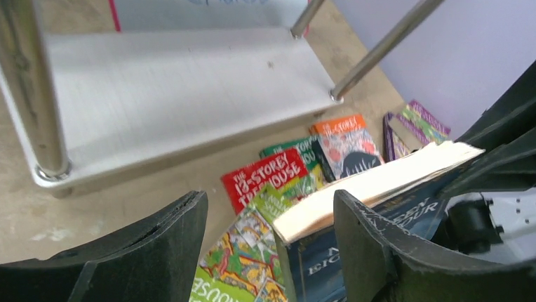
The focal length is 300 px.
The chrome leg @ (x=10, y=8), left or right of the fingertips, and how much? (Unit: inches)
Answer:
5.1 in left.
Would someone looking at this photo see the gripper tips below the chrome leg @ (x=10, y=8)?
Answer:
Yes.
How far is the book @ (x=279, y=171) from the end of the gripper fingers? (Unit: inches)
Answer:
13.0 in.
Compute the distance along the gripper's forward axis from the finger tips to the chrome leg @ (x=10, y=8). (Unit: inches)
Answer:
2.7 in.
